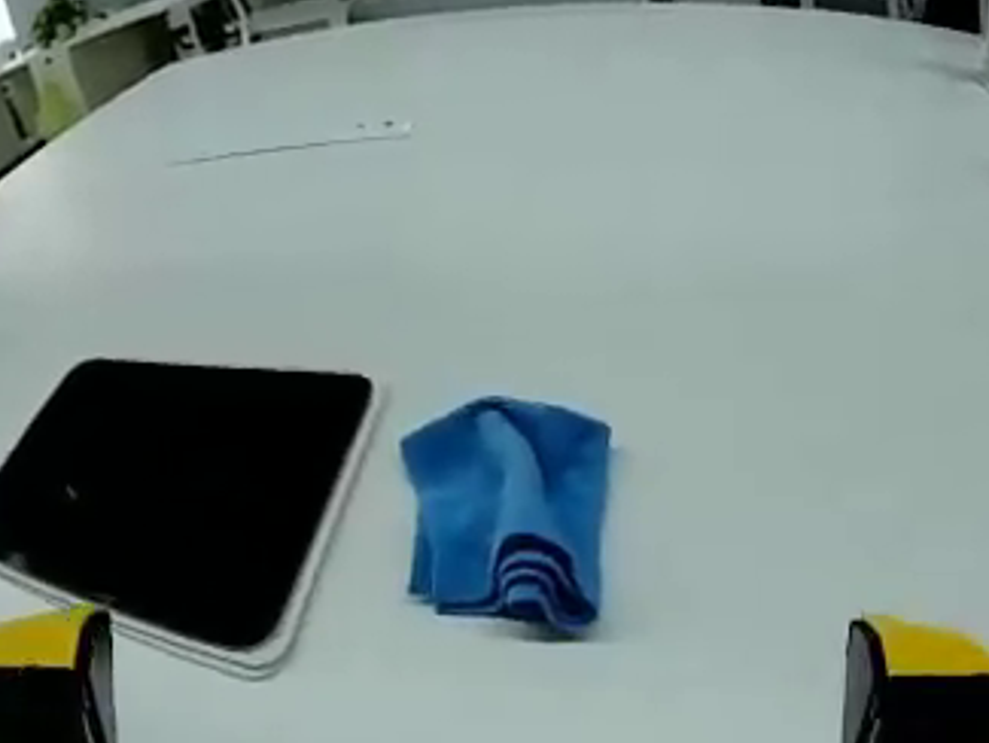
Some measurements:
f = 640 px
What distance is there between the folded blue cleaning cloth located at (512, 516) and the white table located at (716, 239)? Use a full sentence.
Going straight from the folded blue cleaning cloth located at (512, 516) to the white table located at (716, 239) covers 25.5 centimetres.

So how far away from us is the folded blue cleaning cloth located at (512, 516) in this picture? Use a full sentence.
Measured from the camera, the folded blue cleaning cloth located at (512, 516) is 22.0 centimetres away.

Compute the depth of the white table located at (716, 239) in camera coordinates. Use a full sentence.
Relative to the camera, the white table located at (716, 239) sits at a depth of 38.2 centimetres.

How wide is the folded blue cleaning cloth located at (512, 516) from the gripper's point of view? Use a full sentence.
The folded blue cleaning cloth located at (512, 516) is approximately 7.6 centimetres in width.

